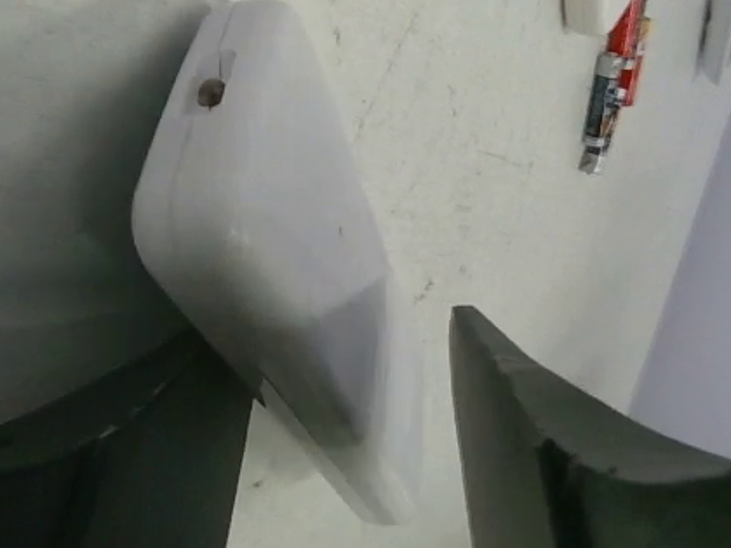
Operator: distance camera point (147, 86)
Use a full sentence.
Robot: From the look of it, point (147, 86) is 4.4 inches from the camera.
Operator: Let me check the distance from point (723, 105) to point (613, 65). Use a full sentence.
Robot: Measured in 3D, the distance from point (723, 105) to point (613, 65) is 17.8 inches.
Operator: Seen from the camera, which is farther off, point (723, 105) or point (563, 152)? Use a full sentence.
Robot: Of the pair point (723, 105) and point (563, 152), the one farther out is point (723, 105).
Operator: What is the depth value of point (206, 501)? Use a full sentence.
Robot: From the look of it, point (206, 501) is 4.5 inches from the camera.
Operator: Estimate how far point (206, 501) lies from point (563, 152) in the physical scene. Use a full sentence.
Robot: Point (206, 501) lies at a distance from point (563, 152) of about 9.3 inches.
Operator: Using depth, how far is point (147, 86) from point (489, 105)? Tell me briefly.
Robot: The distance from point (147, 86) to point (489, 105) is 5.4 inches.
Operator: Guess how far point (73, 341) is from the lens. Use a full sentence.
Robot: The distance between the camera and point (73, 341) comes out to 4.6 inches.
